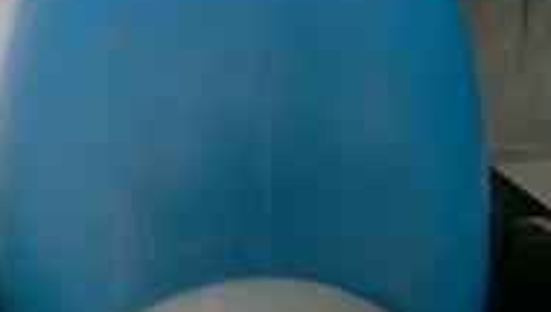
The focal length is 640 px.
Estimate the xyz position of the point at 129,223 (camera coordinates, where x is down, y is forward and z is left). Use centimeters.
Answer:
(0.7, 6.7, 1.6)

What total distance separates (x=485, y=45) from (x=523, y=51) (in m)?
0.02

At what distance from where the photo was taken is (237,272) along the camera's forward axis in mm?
69

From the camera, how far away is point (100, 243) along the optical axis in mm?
67

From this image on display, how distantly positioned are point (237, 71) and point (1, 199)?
3.2 cm

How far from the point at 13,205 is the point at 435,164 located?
4.9cm

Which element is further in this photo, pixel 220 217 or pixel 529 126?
pixel 529 126

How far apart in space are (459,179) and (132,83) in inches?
1.54

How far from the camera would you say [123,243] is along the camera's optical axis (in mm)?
67

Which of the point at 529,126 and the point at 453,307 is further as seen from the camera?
the point at 529,126

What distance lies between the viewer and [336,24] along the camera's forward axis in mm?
73

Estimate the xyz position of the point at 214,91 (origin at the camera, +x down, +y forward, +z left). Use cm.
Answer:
(-0.7, 6.9, 0.7)

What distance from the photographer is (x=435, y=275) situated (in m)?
0.08

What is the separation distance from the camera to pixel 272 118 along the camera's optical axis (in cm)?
7.0

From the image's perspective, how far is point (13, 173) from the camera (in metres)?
0.07

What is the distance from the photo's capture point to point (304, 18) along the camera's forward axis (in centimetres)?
7.2

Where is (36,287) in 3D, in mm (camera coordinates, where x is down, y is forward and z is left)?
(15, 69, 27)

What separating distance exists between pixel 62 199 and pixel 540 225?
58 mm

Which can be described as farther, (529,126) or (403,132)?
(529,126)

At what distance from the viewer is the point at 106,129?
2.66 inches
